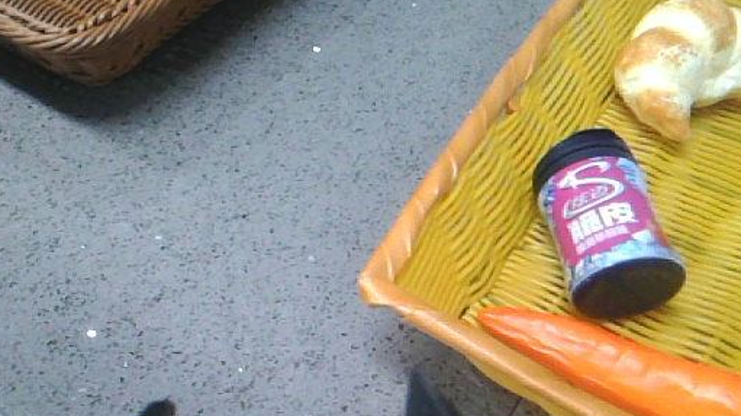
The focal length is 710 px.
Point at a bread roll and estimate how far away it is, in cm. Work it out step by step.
Location: (686, 55)
Edge pixels: (655, 7), (714, 102)
Size in pixels = sqrt((714 - 655)^2 + (102 - 7)^2) = 112 px
Actual size ≈ 6.2 cm
Distance from the camera = focal length * actual size / size in pixels = 710 * 6.2 / 112 = 39.3 cm
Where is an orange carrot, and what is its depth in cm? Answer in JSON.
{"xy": [618, 376], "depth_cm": 28.7}
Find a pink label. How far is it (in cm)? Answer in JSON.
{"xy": [606, 225], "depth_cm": 31.1}
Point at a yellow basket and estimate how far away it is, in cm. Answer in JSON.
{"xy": [445, 234], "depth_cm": 31.0}
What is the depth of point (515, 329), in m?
0.30
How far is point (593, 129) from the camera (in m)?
0.34
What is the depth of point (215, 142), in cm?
41.4
